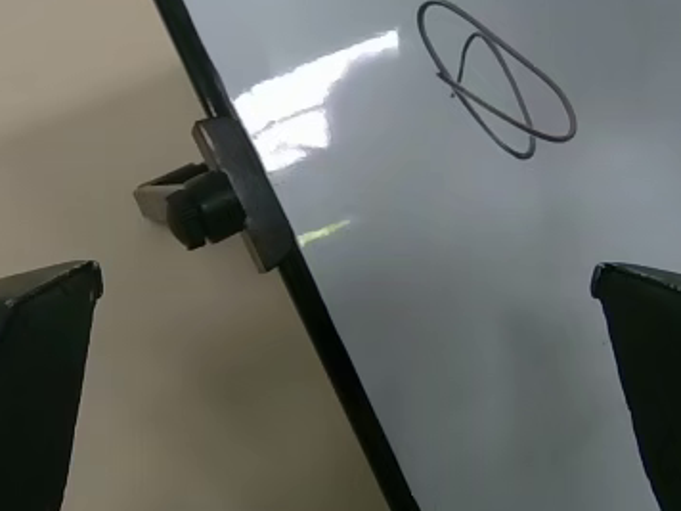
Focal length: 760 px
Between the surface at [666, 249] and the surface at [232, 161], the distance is 92 millimeters.
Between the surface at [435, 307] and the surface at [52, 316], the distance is 80 millimeters.
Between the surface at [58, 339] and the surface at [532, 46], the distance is 118 millimeters.
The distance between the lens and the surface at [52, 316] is 84 millimeters.
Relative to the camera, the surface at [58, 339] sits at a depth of 87 millimeters.
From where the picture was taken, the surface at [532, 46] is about 162 millimeters away.
